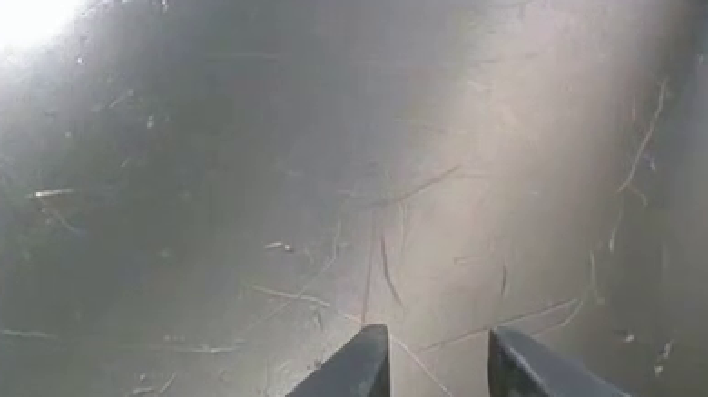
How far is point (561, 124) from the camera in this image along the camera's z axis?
0.762 feet

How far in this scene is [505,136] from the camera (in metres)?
0.23

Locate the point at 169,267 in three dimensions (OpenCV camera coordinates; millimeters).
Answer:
(-63, 24, 204)

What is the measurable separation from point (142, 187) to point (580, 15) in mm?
201

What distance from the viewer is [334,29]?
0.874ft

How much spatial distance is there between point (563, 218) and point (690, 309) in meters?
0.05

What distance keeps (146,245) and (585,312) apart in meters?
0.15

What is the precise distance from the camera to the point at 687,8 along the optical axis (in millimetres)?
270

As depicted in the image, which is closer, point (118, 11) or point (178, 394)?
point (178, 394)

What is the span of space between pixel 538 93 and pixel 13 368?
21.2 centimetres

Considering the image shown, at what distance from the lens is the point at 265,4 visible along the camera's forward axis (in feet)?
0.91

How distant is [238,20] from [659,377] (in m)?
0.22

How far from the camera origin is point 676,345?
180 mm

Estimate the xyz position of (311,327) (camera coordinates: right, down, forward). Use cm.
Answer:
(-1.4, 4.2, 19.0)

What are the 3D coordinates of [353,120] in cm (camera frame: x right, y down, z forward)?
(0.0, -3.0, 23.8)

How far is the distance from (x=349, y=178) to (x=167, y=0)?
132mm

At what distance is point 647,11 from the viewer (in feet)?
0.88

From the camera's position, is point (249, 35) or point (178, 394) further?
point (249, 35)

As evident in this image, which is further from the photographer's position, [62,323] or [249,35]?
[249,35]

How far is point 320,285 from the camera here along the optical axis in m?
0.20

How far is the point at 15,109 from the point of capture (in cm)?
24.7
